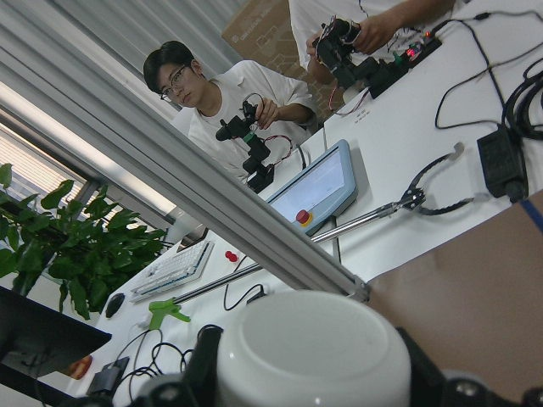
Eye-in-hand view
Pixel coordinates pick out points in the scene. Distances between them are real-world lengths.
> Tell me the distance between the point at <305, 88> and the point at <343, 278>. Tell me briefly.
1.167 meters or so.
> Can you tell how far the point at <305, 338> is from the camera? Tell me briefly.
The camera is 0.120 meters from the point at <305, 338>.
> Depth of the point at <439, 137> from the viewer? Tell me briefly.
It's roughly 0.736 meters from the lens.
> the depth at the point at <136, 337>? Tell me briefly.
It's roughly 1.206 meters from the lens.
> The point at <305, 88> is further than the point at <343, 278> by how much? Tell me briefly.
About 1.033 meters.
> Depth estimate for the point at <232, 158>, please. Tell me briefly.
About 1.551 meters.
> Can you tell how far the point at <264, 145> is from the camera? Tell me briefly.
1.156 meters.
